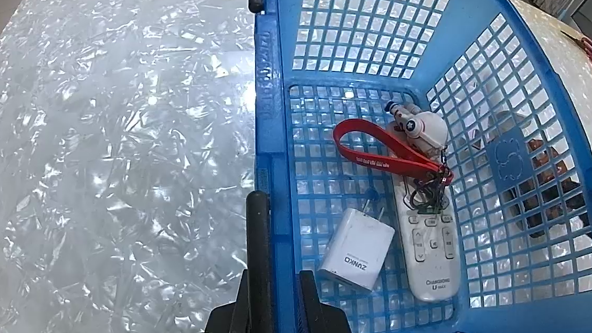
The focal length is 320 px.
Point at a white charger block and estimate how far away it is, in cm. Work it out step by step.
Pixel: (357, 257)
Endpoints: (330, 239), (384, 262)
Apparent size = √((384 − 330)² + (262 − 239)²) = 59 px
Actual size ≈ 3.9 cm
Distance = focal length × actual size / apparent size = 320 × 3.9 / 59 = 21.2 cm
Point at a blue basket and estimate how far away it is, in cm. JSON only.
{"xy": [551, 144], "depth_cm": 14.6}
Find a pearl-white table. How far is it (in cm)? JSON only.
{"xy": [90, 144], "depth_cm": 23.9}
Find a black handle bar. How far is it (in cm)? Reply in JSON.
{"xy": [260, 249], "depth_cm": 9.1}
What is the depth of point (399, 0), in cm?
19.5
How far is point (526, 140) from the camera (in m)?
0.167
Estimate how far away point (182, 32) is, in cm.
28.8
